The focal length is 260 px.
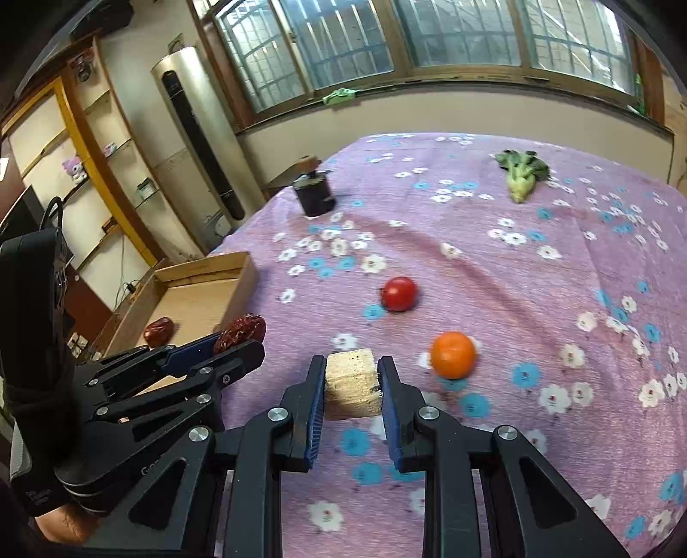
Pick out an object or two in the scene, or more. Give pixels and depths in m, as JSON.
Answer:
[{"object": "orange", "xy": [454, 354], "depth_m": 0.166}, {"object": "tomato", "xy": [399, 293], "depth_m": 0.218}]

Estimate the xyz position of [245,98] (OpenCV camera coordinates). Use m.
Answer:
(-0.825, -1.551, 1.532)

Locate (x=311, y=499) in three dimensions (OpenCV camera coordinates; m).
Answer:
(-0.026, 0.140, 0.140)

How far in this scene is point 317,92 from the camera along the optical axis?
51.16 inches

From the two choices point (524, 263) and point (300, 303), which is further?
point (300, 303)

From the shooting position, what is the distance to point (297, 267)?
0.322 meters

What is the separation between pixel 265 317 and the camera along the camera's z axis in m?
0.277

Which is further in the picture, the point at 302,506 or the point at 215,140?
the point at 215,140

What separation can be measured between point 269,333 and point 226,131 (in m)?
1.928

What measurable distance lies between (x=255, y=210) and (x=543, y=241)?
202.3 centimetres

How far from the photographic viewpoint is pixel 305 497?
0.142 metres

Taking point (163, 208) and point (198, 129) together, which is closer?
point (198, 129)

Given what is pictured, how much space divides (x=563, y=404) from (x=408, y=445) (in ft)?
0.491

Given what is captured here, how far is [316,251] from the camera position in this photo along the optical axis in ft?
1.089

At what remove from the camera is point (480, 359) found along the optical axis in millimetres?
178

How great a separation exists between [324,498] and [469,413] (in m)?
0.115

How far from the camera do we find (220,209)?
1.992 metres

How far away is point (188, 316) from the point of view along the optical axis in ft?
1.010
